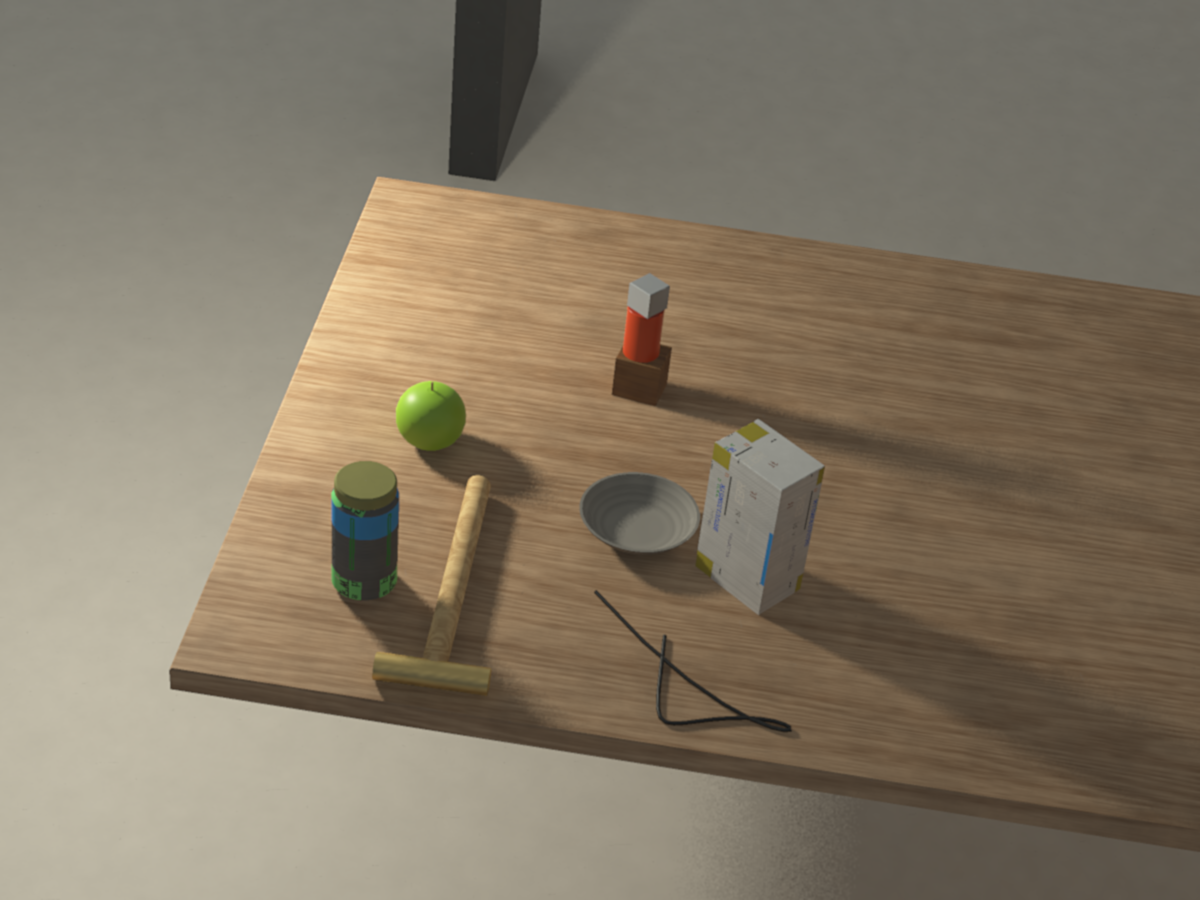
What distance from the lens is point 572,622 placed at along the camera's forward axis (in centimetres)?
200.0

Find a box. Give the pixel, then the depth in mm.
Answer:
(758, 515), 1968 mm

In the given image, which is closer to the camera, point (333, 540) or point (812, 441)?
point (333, 540)

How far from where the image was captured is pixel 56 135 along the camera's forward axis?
406.2 cm

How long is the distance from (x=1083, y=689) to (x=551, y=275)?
0.851 meters

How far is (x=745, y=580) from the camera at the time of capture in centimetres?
202.4

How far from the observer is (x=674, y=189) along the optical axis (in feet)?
13.470

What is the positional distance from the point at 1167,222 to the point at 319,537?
8.624 ft

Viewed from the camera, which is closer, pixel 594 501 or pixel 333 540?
pixel 333 540

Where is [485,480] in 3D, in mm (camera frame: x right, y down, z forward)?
(-121, 32, 2121)

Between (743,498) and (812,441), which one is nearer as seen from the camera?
(743,498)

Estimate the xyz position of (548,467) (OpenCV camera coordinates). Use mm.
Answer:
(-56, 19, 2183)

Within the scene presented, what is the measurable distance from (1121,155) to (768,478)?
2705 mm

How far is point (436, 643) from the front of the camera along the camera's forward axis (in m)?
1.925

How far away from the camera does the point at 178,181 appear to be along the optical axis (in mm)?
3969

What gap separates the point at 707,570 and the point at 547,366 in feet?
1.248

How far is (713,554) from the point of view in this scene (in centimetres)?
204.8

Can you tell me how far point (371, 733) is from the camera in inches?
113.71
